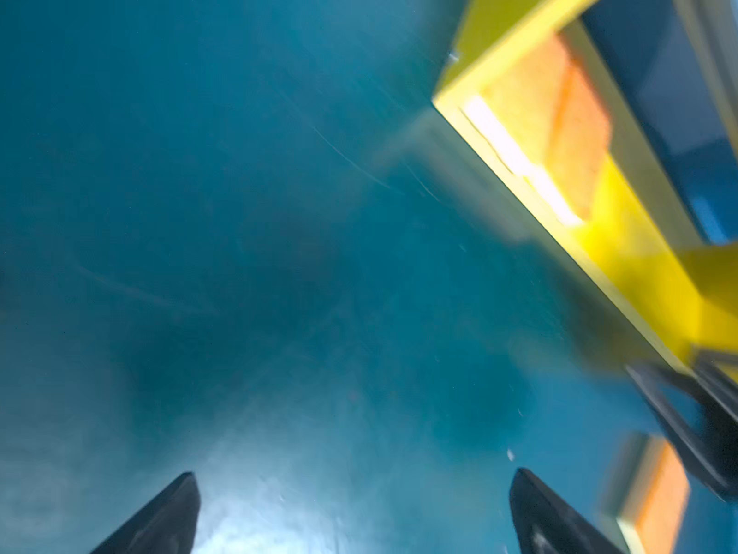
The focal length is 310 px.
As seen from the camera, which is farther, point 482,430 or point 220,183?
point 482,430

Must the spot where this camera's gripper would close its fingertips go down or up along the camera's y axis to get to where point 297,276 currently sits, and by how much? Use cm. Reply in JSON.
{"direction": "up", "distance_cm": 5.7}

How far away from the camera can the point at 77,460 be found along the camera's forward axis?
103mm

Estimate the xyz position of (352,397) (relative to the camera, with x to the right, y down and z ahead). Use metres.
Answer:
(-0.009, 0.062, 0.165)

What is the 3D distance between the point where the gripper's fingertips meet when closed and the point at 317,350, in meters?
0.074

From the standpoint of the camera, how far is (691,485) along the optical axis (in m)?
0.417

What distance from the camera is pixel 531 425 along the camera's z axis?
0.245m

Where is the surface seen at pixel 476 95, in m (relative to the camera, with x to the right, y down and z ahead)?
(0.066, -0.103, 0.203)

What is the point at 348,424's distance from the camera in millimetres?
162

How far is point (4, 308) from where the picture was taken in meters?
0.099

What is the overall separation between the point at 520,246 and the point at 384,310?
0.468ft

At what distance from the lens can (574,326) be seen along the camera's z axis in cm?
29.0

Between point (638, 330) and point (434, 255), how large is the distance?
30.7 centimetres

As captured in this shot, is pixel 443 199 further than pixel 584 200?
No

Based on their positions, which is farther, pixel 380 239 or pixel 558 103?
pixel 558 103

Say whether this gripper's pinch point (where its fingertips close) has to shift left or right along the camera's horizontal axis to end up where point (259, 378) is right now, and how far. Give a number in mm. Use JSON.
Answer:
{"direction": "left", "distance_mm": 46}

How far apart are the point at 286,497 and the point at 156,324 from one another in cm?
9.5

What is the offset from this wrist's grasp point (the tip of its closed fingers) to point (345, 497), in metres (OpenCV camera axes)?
(-0.007, 0.051, 0.066)

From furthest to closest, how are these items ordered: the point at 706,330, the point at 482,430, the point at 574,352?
the point at 706,330 → the point at 574,352 → the point at 482,430

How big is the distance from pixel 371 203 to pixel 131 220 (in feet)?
0.384

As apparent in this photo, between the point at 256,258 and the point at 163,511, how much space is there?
9.8 cm

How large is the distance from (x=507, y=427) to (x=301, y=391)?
0.544 feet

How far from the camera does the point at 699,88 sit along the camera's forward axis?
1.270 ft

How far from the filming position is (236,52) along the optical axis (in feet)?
0.502

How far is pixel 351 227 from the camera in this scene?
0.176m

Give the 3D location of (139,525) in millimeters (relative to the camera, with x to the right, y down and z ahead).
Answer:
(-53, 54, 65)

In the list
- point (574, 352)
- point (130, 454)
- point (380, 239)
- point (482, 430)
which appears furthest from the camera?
point (574, 352)
